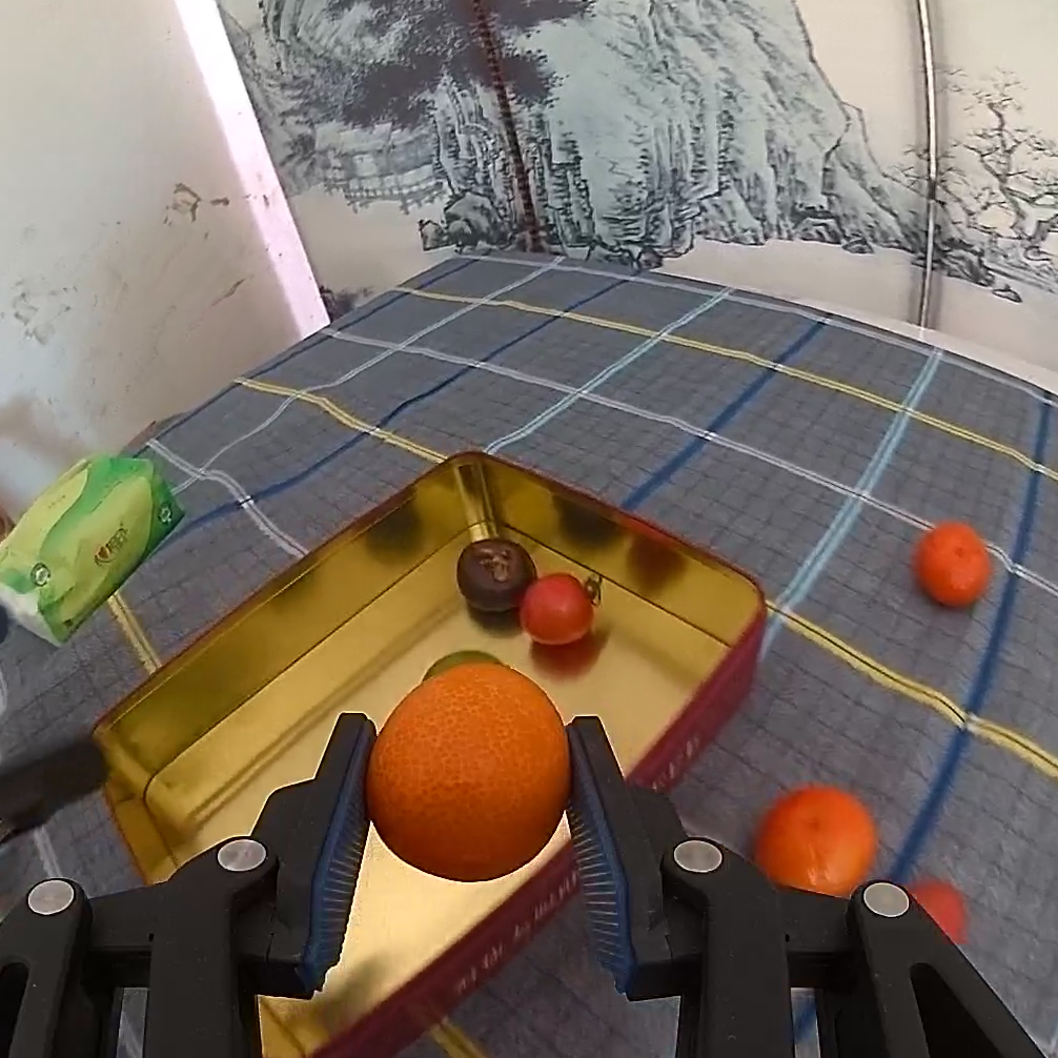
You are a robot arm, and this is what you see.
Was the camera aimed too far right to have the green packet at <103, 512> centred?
Yes

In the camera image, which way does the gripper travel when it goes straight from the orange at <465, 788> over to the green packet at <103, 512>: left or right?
Left

